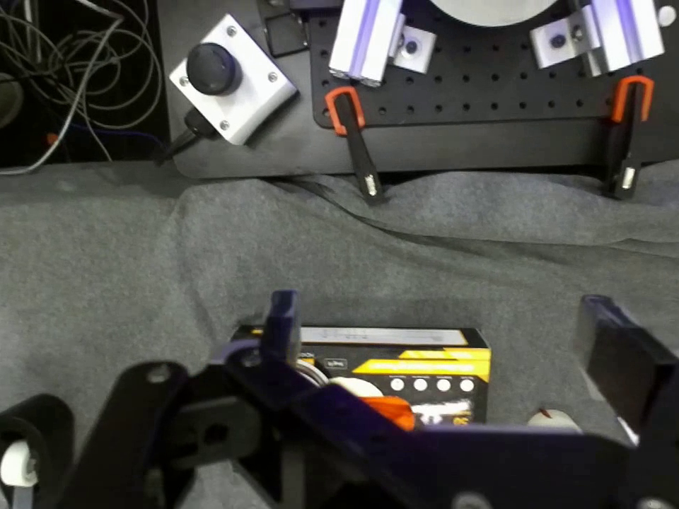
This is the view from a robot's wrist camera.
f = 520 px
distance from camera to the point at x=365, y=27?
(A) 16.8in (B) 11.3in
A
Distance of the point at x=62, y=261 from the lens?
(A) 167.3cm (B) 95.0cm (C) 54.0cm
C
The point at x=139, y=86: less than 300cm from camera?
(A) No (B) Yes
B
